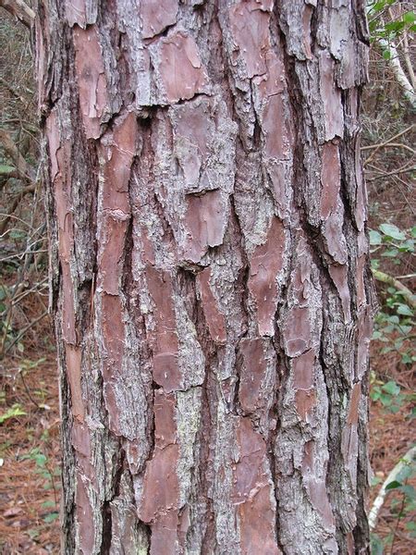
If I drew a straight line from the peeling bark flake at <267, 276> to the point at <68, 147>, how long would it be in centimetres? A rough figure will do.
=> 27 cm
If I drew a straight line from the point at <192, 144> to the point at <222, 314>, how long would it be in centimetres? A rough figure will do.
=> 19 cm
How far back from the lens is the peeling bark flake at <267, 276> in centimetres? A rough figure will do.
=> 99 cm
